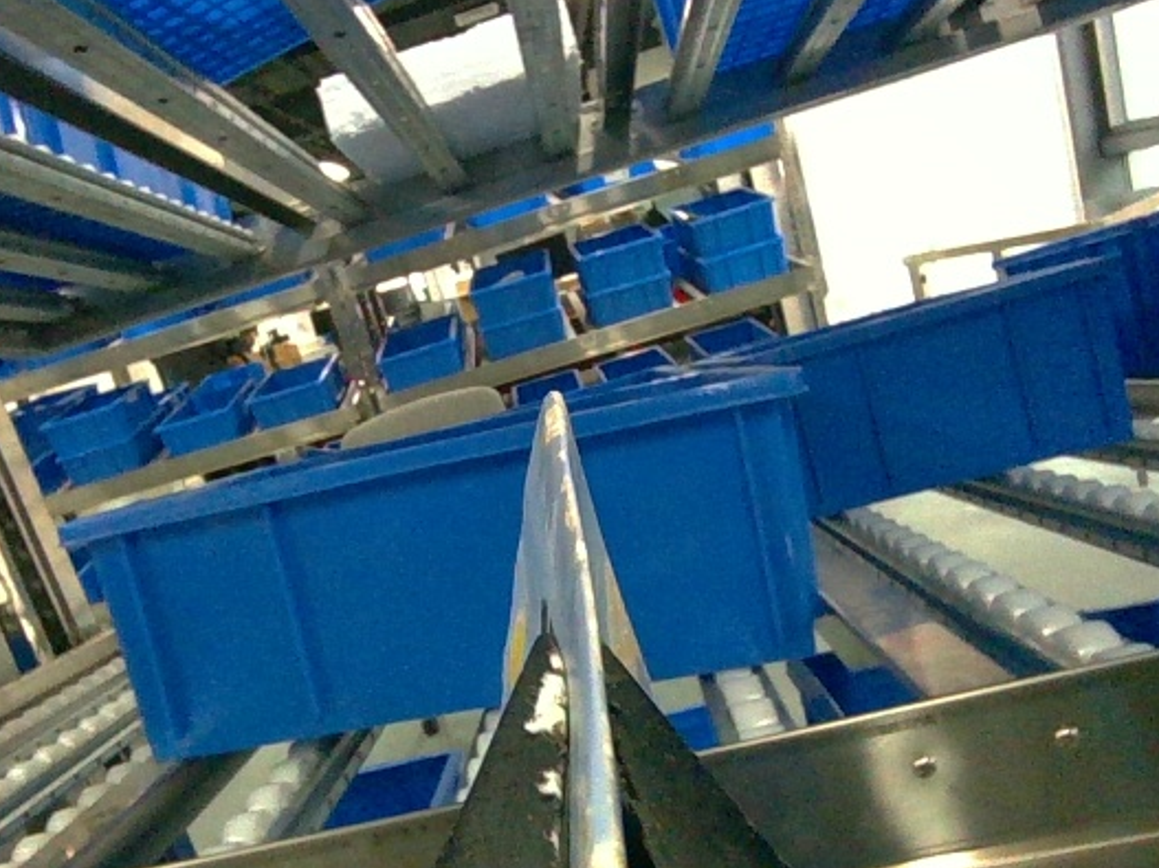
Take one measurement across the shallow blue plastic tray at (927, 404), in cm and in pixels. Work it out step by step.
Real size ≈ 16.2 cm
Endpoints: (903, 309), (947, 481)
Apparent size = √((947 − 903)² + (481 − 309)²) = 178 px
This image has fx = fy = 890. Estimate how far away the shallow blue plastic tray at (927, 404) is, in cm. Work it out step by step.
Depth = focal length × real size ÷ apparent size = 890 × 16.2 ÷ 178 = 81.0 cm
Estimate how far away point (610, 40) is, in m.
0.882
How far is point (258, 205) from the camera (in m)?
1.062
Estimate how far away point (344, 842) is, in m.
0.412
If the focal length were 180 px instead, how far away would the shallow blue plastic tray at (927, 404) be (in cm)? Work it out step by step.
Depth = focal length × real size ÷ apparent size = 180 × 16.2 ÷ 178 = 16.4 cm
